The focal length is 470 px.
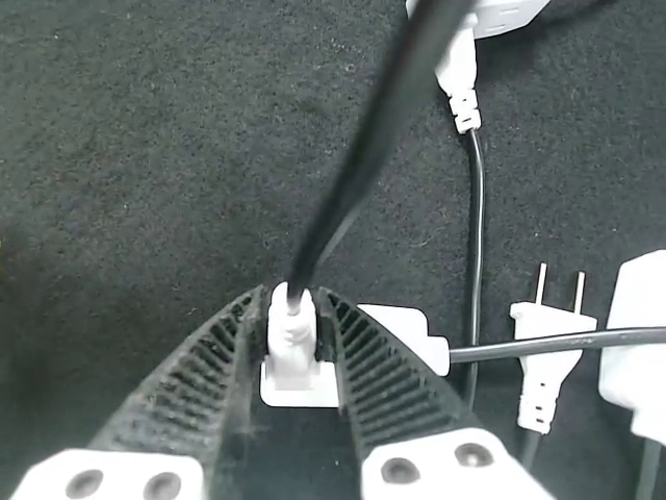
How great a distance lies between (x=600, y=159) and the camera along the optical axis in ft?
0.57

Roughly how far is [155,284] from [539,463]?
135 millimetres

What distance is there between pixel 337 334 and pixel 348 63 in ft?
0.37

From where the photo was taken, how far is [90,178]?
0.17 meters

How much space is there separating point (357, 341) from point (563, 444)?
88 mm

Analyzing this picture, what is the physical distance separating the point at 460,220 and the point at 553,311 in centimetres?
4.2

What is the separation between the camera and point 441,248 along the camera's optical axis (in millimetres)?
164

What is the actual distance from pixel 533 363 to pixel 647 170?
0.281ft

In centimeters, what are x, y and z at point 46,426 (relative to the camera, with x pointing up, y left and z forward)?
(-5.7, 8.7, 14.7)

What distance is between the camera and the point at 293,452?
0.15 meters

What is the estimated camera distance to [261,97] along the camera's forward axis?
17.5 centimetres

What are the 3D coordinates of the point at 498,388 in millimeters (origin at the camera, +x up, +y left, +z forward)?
(-47, -56, 153)

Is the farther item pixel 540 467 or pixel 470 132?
pixel 470 132

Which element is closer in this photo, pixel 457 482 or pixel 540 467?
pixel 457 482

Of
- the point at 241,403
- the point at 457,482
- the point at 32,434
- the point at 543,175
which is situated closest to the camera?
the point at 457,482

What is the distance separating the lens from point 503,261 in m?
0.16

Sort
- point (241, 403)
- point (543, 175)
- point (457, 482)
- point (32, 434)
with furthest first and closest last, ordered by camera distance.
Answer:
point (543, 175) → point (32, 434) → point (241, 403) → point (457, 482)

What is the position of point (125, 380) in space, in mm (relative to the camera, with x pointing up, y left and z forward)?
(-44, 64, 151)

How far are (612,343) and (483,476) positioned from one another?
95mm

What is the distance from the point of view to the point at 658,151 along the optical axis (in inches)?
6.88

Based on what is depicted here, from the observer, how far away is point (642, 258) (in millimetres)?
153

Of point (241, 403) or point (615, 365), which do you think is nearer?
point (241, 403)

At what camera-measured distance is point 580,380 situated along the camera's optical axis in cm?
15.4
